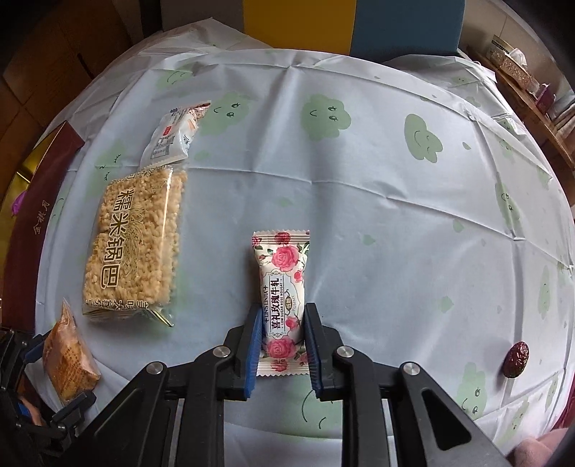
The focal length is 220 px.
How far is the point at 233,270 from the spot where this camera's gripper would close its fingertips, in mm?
39

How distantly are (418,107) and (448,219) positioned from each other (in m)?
0.143

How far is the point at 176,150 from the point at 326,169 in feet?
0.366

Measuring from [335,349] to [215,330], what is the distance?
0.072 meters

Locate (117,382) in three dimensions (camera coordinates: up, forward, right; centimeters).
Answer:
(-9.6, 10.5, -11.9)

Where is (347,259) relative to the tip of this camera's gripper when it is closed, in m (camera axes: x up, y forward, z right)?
(0.031, 0.000, 0.038)

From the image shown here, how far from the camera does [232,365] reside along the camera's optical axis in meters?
0.073

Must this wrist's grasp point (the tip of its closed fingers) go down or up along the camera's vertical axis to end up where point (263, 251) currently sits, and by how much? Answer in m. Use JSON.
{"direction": "up", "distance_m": 0.036}

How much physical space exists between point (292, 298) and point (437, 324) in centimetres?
10.1

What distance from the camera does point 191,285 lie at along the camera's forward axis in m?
0.127

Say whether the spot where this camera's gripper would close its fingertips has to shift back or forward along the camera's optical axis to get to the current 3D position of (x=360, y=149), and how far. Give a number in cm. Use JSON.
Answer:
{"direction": "forward", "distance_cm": 2.5}

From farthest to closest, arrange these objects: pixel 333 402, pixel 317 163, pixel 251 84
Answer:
pixel 251 84 → pixel 317 163 → pixel 333 402

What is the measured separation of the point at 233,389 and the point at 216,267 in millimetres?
80

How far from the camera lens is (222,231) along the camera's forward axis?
0.137m

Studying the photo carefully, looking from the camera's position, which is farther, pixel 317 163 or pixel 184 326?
pixel 317 163

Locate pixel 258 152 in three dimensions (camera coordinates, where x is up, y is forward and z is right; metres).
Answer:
(0.074, 0.154, -0.018)

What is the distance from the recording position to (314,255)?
0.131 m

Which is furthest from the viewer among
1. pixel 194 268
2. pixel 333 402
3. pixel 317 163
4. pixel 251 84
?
pixel 251 84

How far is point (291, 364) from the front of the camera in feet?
0.350

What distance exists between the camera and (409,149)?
15.5 centimetres

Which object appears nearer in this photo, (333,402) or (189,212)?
(333,402)

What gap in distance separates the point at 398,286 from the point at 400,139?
131 millimetres

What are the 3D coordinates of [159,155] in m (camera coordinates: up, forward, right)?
(0.073, 0.139, -0.094)

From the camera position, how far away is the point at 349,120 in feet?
0.540

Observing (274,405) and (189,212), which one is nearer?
(274,405)

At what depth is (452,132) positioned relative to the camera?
0.536 feet

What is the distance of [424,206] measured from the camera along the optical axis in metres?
0.139
